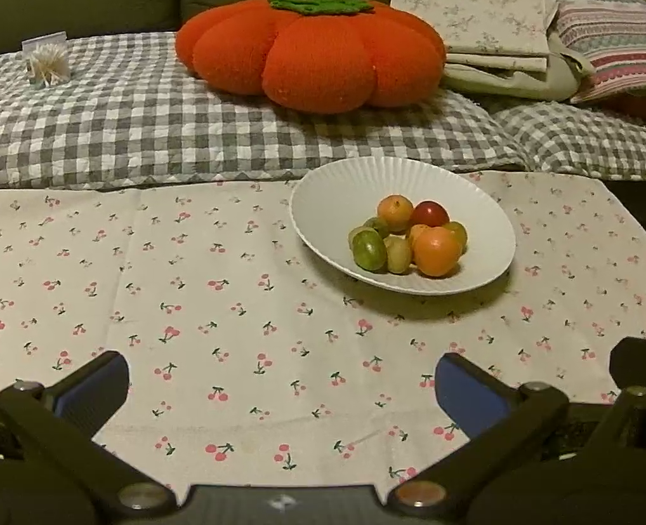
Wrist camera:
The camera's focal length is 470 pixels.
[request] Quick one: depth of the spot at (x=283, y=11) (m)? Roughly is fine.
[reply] 0.54 metres
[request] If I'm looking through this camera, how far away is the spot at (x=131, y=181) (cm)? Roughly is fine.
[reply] 48 centimetres
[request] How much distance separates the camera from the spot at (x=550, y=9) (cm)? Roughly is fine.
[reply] 68 centimetres
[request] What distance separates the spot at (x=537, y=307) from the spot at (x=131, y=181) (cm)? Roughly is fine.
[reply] 43 centimetres
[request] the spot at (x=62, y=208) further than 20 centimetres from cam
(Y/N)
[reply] Y
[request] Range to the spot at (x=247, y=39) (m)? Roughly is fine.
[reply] 0.49 metres
